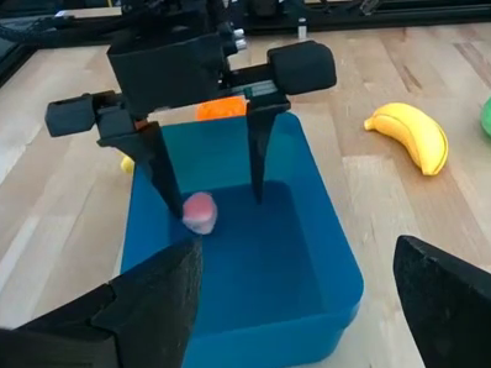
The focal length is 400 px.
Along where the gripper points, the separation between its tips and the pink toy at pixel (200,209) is 0.18 metres.
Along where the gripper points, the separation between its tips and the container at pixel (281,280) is 0.14 metres.
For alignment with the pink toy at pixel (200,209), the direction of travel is left.
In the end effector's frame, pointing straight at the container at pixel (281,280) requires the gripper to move down.
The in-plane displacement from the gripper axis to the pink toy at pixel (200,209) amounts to 0.06 metres to the left and 0.07 metres down.
